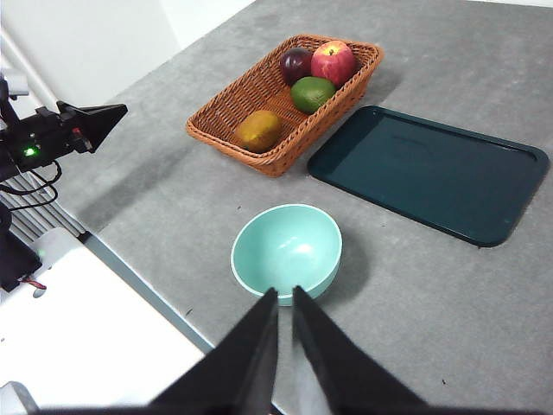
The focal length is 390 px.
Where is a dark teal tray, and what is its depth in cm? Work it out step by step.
Pixel: (428, 170)
Endpoints: (338, 128), (528, 205)
Size in pixels = sqrt((528 - 338)^2 + (205 - 128)^2) = 205 px
Real size ≈ 27.0 cm
Distance = focal length * real size / size in pixels = 390 * 27.0 / 205 = 51.4 cm
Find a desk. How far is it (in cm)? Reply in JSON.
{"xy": [448, 295], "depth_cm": 39.3}
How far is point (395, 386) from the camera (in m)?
0.072
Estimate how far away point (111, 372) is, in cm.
42.6
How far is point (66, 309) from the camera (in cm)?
49.4
